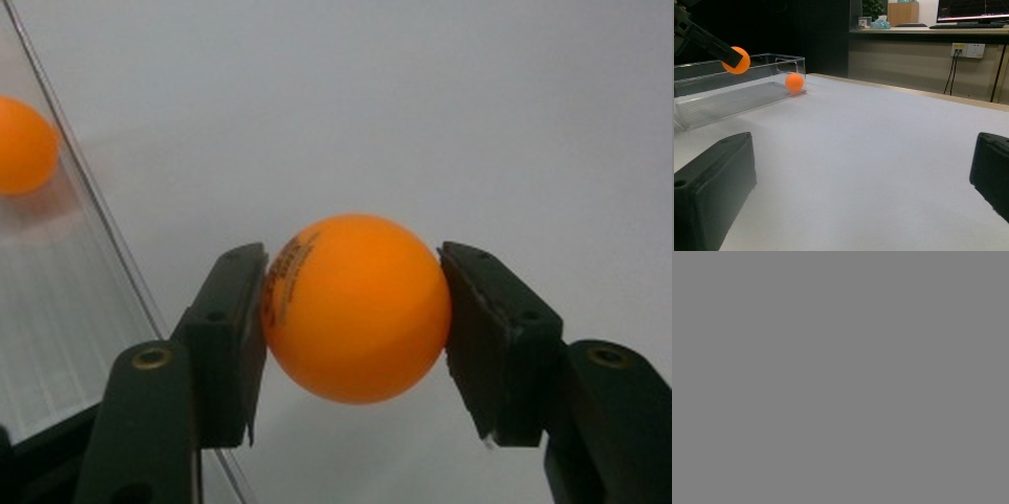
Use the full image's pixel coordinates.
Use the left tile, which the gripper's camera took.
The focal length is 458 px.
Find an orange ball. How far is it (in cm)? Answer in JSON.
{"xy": [357, 309], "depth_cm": 7.1}
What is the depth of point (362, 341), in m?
0.073
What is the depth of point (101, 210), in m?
0.209
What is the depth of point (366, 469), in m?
0.177
